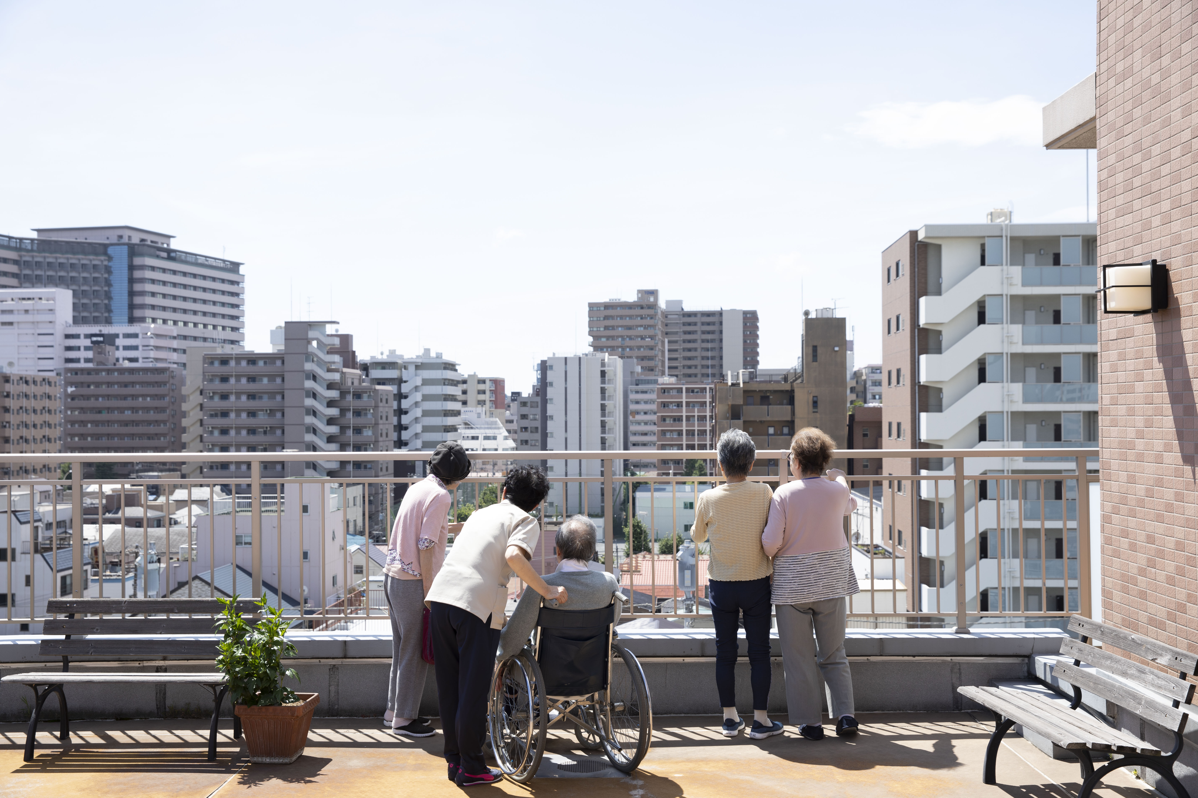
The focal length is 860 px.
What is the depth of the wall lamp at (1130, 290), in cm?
434.4
